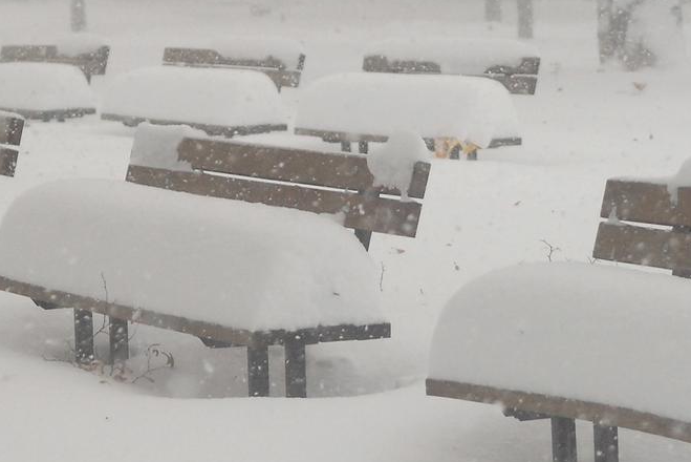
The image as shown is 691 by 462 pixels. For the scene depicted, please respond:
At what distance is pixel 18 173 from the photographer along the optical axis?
41.1 ft

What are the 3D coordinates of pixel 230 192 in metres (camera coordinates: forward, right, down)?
(6.79, -0.45, -0.15)

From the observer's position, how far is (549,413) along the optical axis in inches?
189

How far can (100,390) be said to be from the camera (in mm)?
6097

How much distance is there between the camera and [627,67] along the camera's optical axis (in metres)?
19.8

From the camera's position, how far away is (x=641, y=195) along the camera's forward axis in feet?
17.6

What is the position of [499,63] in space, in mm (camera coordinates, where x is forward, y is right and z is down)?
(14832, 1318, -1429)

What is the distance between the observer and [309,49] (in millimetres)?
27023

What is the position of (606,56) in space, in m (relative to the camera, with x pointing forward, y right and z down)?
(20.19, 3.05, -2.04)

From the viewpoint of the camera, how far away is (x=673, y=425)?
14.6 feet

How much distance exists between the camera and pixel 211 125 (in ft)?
48.5

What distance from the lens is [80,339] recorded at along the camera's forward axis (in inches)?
272
